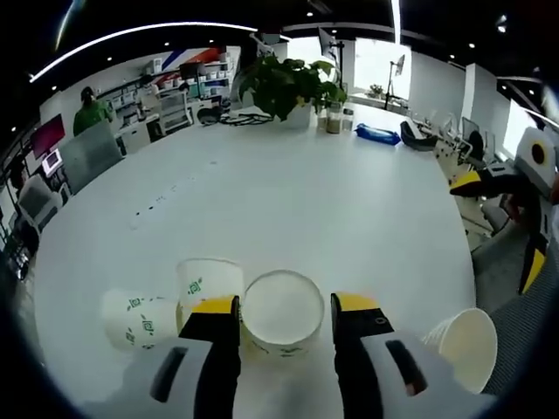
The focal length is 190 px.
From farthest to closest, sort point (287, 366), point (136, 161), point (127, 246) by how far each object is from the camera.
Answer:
point (136, 161) → point (127, 246) → point (287, 366)

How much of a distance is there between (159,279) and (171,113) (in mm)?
2827

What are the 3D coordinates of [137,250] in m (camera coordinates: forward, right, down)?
(0.228, -0.241, 0.069)

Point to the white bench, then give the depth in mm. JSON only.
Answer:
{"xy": [288, 200], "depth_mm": 321}

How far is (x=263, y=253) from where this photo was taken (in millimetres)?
235

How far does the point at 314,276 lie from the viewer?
0.207m

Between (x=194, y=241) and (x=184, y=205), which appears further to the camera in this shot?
(x=184, y=205)

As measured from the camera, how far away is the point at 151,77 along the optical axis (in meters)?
2.206

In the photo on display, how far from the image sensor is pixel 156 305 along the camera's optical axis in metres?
0.118

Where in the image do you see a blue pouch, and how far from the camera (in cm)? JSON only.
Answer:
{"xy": [378, 134], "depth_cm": 57.9}

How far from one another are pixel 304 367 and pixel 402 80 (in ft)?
19.511

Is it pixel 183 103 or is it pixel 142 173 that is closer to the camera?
pixel 142 173

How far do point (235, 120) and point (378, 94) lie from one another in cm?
378.5

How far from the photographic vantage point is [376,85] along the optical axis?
10.174ft

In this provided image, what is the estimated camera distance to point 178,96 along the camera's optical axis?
203.4 centimetres

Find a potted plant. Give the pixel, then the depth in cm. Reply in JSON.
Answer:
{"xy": [285, 85], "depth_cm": 48.2}

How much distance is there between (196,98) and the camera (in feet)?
9.712

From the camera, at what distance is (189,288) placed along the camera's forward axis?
0.127 meters

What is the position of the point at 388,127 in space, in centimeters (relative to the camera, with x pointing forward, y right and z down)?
(77.8, 53.9, -42.0)

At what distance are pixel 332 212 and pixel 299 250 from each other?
0.312ft
